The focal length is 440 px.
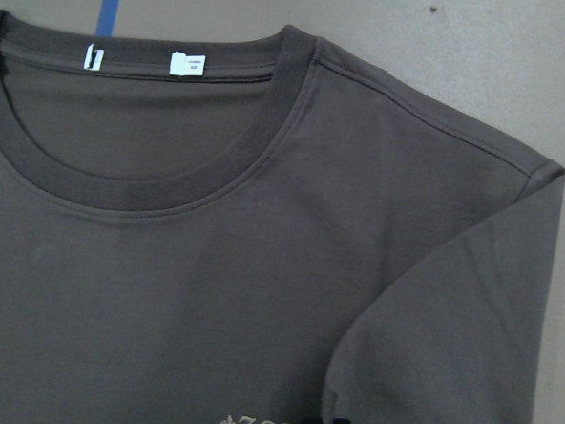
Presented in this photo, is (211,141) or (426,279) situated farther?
(211,141)

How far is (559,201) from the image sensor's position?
0.716ft

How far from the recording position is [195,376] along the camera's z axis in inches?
8.71

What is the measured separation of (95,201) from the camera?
0.783 ft

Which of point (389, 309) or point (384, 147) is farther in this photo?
point (384, 147)

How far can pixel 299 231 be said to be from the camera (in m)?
0.229

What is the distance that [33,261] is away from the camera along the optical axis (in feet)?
0.776

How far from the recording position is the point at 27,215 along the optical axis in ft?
0.789

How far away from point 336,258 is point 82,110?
163mm

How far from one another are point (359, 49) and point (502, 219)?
11.8cm

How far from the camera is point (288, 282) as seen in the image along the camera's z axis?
0.739 ft

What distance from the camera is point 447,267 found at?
0.713 ft

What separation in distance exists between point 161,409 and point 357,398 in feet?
0.318

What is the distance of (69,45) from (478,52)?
23.0cm

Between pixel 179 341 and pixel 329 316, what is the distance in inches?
3.02

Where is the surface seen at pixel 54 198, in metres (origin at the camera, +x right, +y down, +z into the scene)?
(-0.123, -0.008, 0.241)

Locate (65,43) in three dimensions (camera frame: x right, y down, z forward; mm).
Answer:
(-125, -97, 254)

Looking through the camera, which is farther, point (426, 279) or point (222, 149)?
point (222, 149)

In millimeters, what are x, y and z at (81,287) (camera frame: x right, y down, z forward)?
(-105, 40, 232)

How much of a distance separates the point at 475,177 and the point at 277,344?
131 millimetres

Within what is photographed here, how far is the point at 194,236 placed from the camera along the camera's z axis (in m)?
0.232
